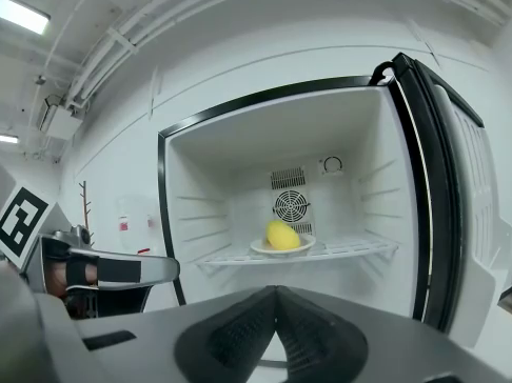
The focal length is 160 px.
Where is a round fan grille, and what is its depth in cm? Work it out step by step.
Location: (290, 205)
Edge pixels: (279, 195), (302, 217)
Apparent size = √((302 − 279)² + (217 − 195)²) = 32 px
True size ≈ 8.2 cm
Distance = focal length × true size ÷ apparent size = 160 × 8.2 ÷ 32 = 41.0 cm
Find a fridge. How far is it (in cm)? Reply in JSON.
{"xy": [377, 165], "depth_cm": 24.7}
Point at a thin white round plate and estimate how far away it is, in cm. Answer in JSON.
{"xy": [307, 244], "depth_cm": 24.8}
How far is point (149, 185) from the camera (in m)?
1.06
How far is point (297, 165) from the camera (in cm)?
40.7
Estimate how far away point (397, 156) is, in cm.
18.6
